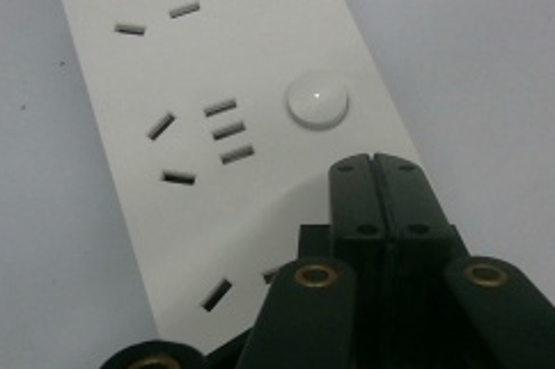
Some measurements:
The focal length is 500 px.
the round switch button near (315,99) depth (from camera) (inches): 4.6
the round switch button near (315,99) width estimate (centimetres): 1.5
